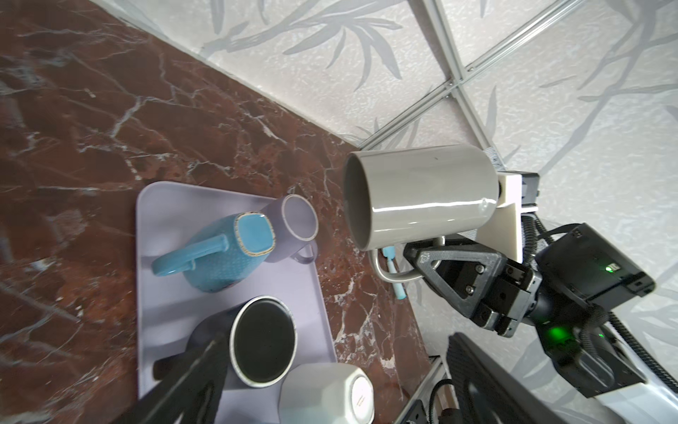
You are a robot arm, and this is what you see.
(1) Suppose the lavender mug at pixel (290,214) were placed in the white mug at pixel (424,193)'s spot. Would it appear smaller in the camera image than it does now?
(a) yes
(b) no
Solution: (b)
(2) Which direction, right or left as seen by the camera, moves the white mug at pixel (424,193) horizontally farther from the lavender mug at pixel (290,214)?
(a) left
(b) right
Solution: (b)
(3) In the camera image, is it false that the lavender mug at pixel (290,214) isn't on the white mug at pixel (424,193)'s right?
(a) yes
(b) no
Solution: (b)
